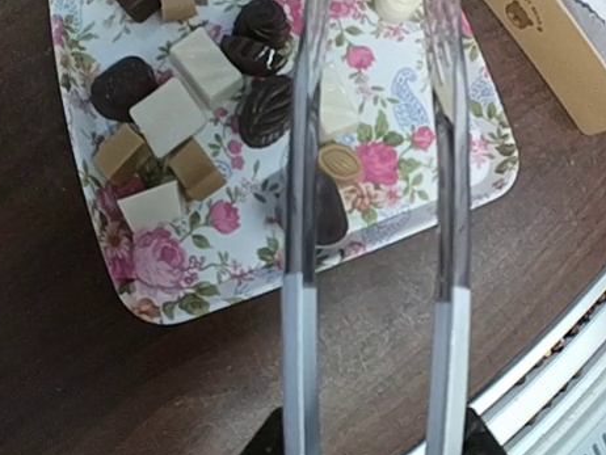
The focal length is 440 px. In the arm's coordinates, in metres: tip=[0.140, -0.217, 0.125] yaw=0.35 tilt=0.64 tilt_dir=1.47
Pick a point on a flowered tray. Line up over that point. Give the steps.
Flowered tray: pixel (192, 266)
Where the gripper would land: (297, 343)
Error right in the picture ≈ -0.051 m
Error up in the picture ≈ 0.036 m
Picture right, in the arm's axes = (cos(yaw), sin(yaw)) = (cos(0.35), sin(0.35)) = (0.939, 0.343)
Picture up, in the arm's axes = (-sin(yaw), cos(yaw)) = (-0.343, 0.939)
Move = error right × picture right + error up × picture up = -0.051 × (0.939, 0.343) + 0.036 × (-0.343, 0.939) = (-0.060, 0.016) m
New position = tip + move = (0.140, -0.217) + (-0.060, 0.016) = (0.080, -0.201) m
Length of the move = √((-0.060)² + 0.016²) = 0.062 m
Lined up already (within 0.02 m)? 0.062 ≥ 0.02, so no
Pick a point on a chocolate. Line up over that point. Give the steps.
Chocolate: pixel (127, 81)
Where the gripper would land: (297, 343)
Error right in the picture ≈ -0.085 m
Error up in the picture ≈ 0.116 m
Picture right, in the arm's axes = (cos(yaw), sin(yaw)) = (cos(0.35), sin(0.35)) = (0.939, 0.343)
Picture up, in the arm's axes = (-sin(yaw), cos(yaw)) = (-0.343, 0.939)
Move = error right × picture right + error up × picture up = -0.085 × (0.939, 0.343) + 0.116 × (-0.343, 0.939) = (-0.120, 0.080) m
New position = tip + move = (0.140, -0.217) + (-0.120, 0.080) = (0.020, -0.137) m
Length of the move = √((-0.120)² + 0.080²) = 0.144 m
Lined up already (within 0.02 m)? 0.144 ≥ 0.02, so no
